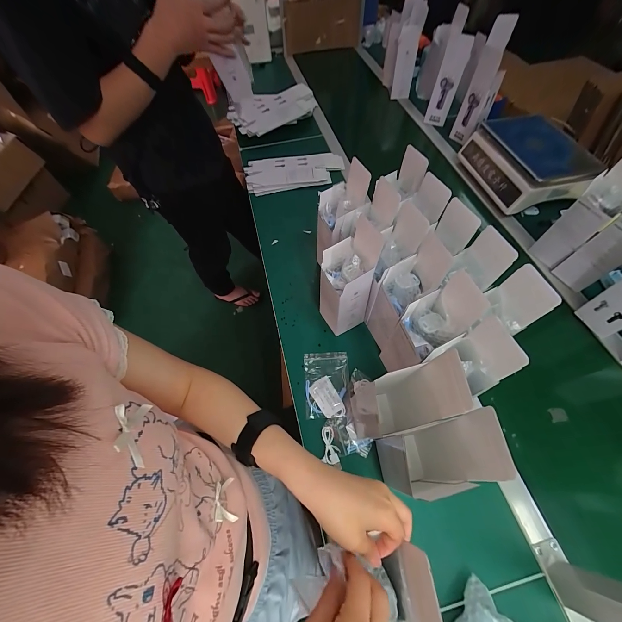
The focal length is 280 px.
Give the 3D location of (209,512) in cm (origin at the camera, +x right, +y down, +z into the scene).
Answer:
(-9.8, 19.6, 27.5)

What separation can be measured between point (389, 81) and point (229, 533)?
1399 millimetres

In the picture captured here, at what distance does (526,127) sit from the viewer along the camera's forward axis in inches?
29.07

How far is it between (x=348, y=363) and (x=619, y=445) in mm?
645

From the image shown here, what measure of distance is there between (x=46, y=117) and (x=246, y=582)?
8.742 ft

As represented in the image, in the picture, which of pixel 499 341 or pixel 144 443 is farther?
pixel 499 341

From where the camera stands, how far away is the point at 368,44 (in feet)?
4.203

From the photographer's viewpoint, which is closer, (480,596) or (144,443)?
(144,443)

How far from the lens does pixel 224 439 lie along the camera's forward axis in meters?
0.346

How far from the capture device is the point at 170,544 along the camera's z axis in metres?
0.199

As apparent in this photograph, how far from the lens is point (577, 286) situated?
626 millimetres

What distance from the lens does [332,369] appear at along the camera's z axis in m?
0.568

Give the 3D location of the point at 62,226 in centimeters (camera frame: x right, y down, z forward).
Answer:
(-129.1, -43.9, 147.1)

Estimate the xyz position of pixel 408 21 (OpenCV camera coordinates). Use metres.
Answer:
(0.316, -0.938, 0.918)

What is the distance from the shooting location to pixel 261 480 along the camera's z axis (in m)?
0.397

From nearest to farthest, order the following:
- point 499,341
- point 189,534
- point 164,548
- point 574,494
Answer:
1. point 164,548
2. point 189,534
3. point 499,341
4. point 574,494

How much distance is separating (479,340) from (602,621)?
0.351m

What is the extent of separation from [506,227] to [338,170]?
49.7cm

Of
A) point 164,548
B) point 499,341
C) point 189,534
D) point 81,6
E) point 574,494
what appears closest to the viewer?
point 164,548

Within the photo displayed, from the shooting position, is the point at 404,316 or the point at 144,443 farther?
the point at 404,316

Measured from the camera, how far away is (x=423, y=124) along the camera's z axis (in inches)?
38.97

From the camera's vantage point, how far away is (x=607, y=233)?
0.545 m

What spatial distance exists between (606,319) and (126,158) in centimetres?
121.8
